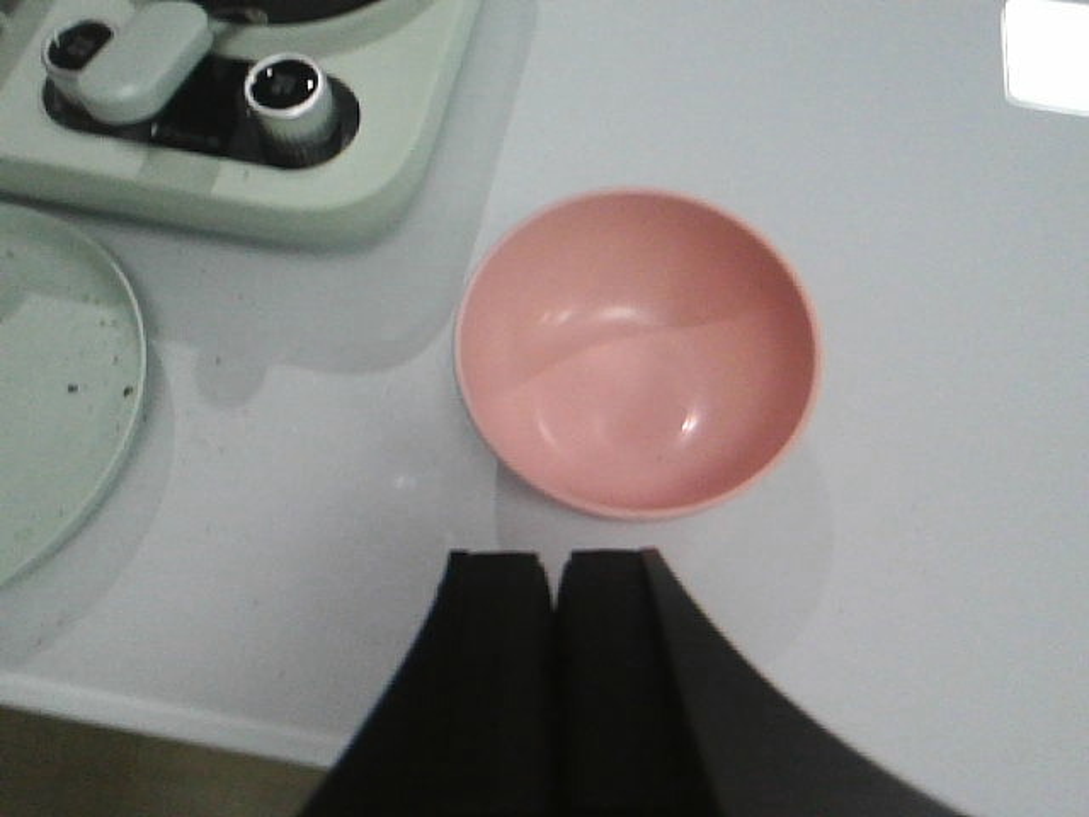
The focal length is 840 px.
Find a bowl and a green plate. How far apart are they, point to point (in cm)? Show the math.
Bowl: pixel (637, 356), depth ≈ 36.5 cm
Green plate: pixel (74, 344), depth ≈ 37.4 cm
Offset in the image plane ≈ 24.9 cm
Depth offset = 37.4 - 36.5 = 0.9 cm
Total distance = √(offset in the image plane² + depth offset²) = √(24.9² + 0.9²) = 24.9 cm
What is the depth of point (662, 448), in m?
0.35
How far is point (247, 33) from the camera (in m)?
0.37
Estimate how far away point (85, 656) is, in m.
0.32
